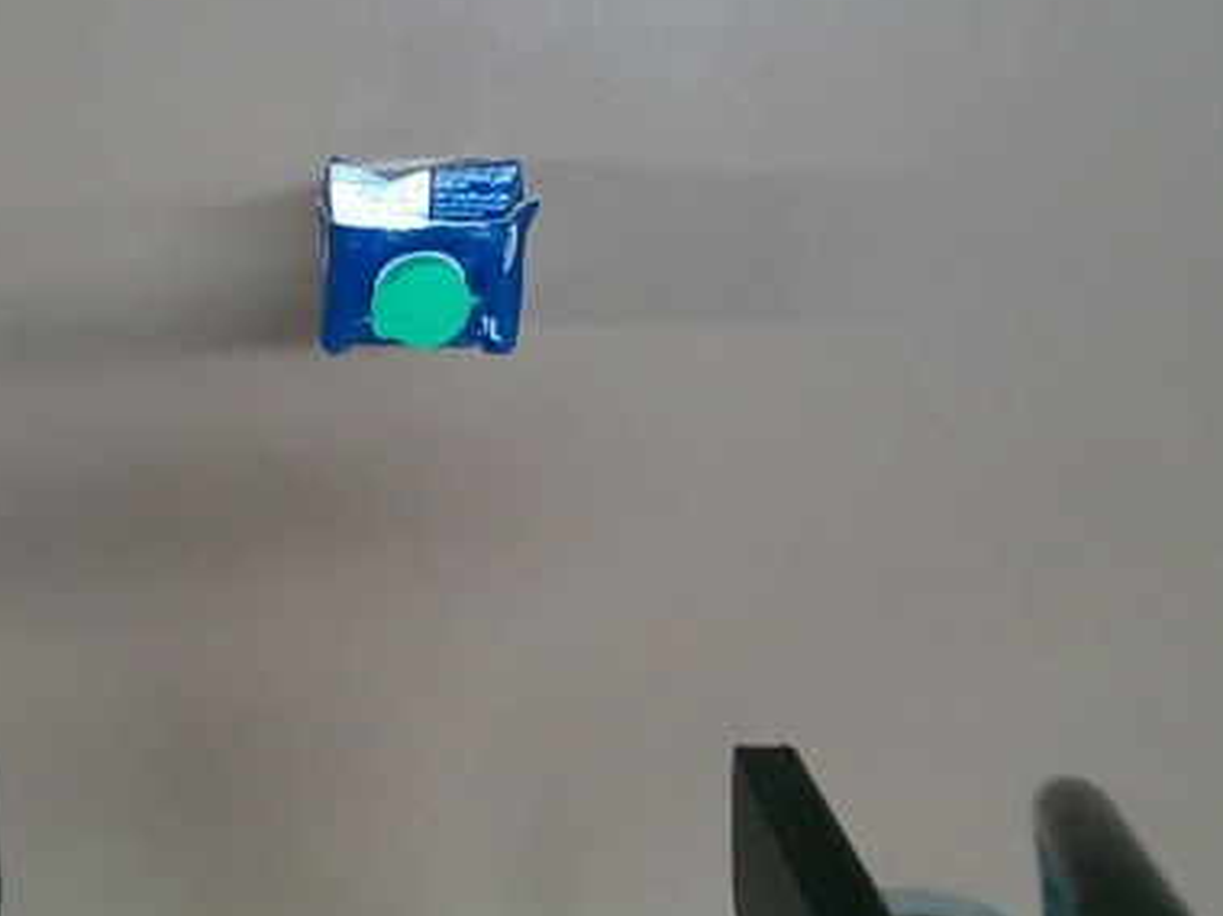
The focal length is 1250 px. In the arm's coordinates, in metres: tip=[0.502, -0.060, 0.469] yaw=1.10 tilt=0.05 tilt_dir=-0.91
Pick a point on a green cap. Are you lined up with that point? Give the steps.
Green cap: pixel (421, 308)
Going straight down, the gripper lands at: (434, 285)
Gap right in the image ≈ 0.000 m
Gap up in the image ≈ 0.020 m
Image right, in the arm's axes = (cos(yaw), sin(yaw)) = (cos(1.10), sin(1.10)) = (0.454, 0.891)
Image up, in the arm's axes = (-sin(yaw), cos(yaw)) = (-0.891, 0.454)
Move = gap right × image right + gap up × image up = 0.000 × (0.454, 0.891) + 0.020 × (-0.891, 0.454) = (-0.018, 0.009) m
Target = tip + move = (0.502, -0.060) + (-0.018, 0.009) = (0.484, -0.051) m
Length of the move = √((-0.018)² + 0.009²) = 0.02012 m
Lined up (within 0.02 m)? 0.02012 ≥ 0.02, so no
